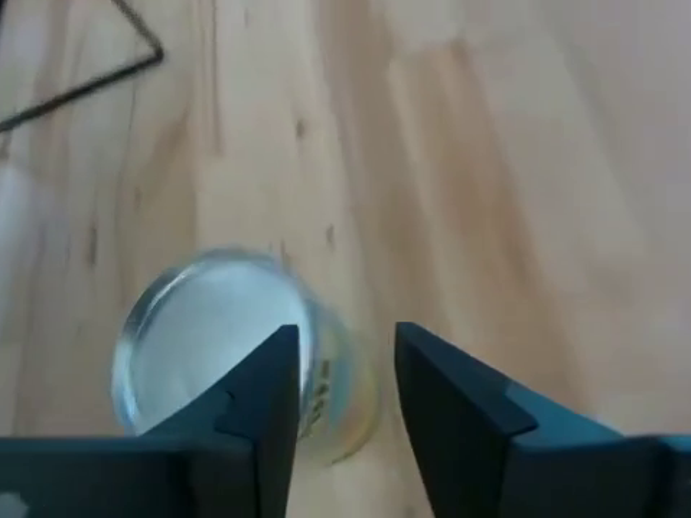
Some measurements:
Relative to the gripper, is the can lid on the left? Write 1 for yes and 0 for no.
1
Robot, how far forward along the approach axis is the can lid from your fingertips in millimetres?
40 millimetres
